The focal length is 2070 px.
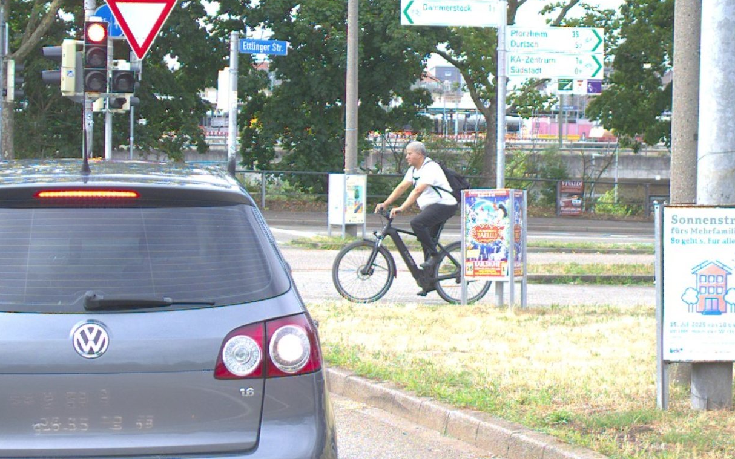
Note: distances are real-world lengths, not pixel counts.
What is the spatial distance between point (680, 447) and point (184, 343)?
13.8ft

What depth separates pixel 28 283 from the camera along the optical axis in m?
8.09

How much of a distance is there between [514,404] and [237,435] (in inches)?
218

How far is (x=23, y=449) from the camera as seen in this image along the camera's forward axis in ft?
21.6

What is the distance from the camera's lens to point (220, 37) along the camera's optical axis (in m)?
47.9

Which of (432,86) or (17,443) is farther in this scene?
(432,86)

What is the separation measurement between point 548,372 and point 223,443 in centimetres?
744

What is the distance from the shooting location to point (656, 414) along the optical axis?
1151 cm

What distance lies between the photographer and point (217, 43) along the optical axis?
157 feet

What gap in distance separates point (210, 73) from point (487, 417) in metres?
39.3

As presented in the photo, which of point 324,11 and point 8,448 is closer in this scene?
point 8,448

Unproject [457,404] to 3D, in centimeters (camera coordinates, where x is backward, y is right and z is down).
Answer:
(-1227, 53, 103)

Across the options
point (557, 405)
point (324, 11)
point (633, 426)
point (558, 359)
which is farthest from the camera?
point (324, 11)

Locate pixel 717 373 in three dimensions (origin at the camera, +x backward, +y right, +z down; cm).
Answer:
(-1160, 195, 80)

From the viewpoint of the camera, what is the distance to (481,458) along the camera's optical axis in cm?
1113

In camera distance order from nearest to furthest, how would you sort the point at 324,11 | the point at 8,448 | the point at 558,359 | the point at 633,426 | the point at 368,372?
the point at 8,448
the point at 633,426
the point at 368,372
the point at 558,359
the point at 324,11

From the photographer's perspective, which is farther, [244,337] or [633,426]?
[633,426]

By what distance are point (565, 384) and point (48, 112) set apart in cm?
3511

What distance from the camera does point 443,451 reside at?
37.1 feet

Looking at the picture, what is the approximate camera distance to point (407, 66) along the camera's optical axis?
47.8 metres

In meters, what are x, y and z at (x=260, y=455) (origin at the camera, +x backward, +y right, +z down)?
(-6.72, -0.35, 0.73)

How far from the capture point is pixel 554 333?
1787 centimetres

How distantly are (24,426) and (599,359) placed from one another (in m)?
8.92
